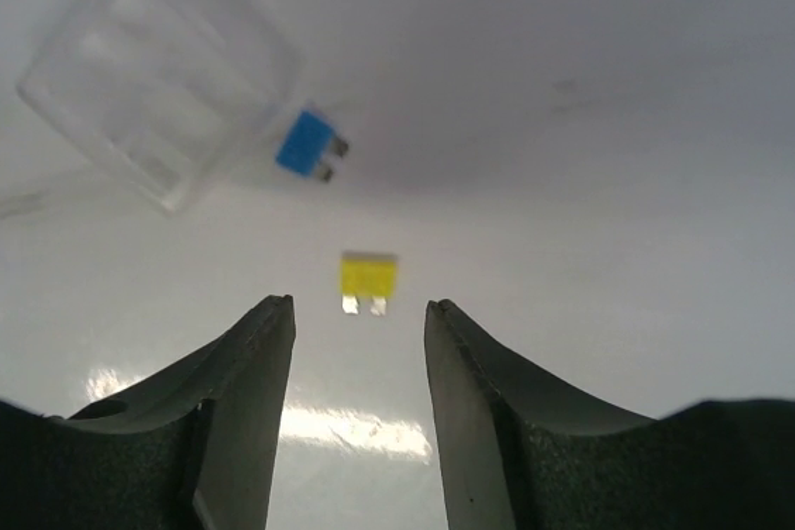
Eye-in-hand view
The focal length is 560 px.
Q1. Lateral offset direction of the blue fuse at (313, 140) relative to the TCP: left or right?
[A] right
[B] left
A1. [B]

Q2. How far apart are the fingertips and the small yellow fuse at (367, 274)?
[A] 8 cm
[B] 4 cm
[C] 15 cm
[D] 28 cm
A2. [B]

Q3. How far in front of the tool tip does the blue fuse at (313, 140) sit along the tool axis, ignoring sideways offset?
[A] 11 cm
[B] 6 cm
[C] 3 cm
A3. [B]

